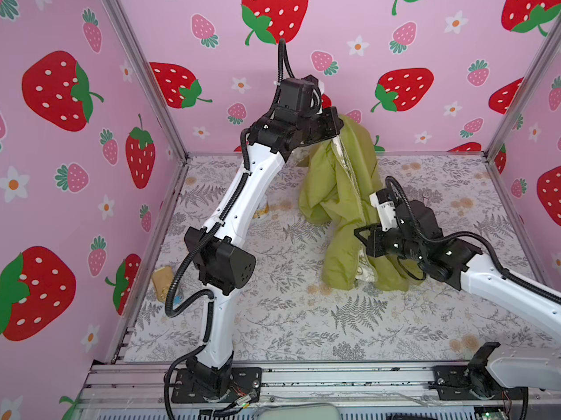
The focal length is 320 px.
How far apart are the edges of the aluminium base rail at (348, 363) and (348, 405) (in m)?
0.084
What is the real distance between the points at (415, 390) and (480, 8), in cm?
99.3
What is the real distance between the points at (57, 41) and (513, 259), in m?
1.347
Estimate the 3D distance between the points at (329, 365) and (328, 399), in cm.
6.8
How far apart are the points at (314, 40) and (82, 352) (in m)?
1.002
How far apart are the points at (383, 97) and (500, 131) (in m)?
0.467
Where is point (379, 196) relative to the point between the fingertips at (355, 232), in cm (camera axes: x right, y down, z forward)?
4.8, -9.2, -7.5
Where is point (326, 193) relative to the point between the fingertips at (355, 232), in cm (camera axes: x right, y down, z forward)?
-6.9, -9.6, 8.5
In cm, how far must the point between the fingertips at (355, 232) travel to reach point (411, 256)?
17.9
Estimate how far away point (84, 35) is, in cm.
76.7
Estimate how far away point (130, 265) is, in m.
0.944
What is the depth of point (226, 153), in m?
1.256
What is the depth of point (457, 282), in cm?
56.8
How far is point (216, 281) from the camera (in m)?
0.585
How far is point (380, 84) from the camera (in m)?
1.059
